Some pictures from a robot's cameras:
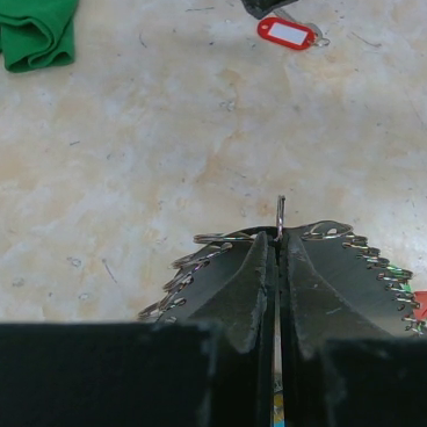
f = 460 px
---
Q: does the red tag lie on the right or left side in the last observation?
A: right
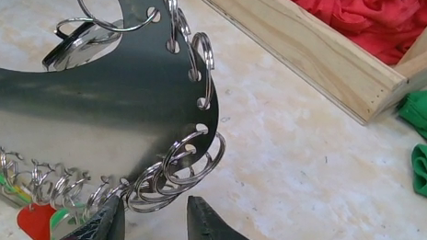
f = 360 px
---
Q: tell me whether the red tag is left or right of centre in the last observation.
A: left
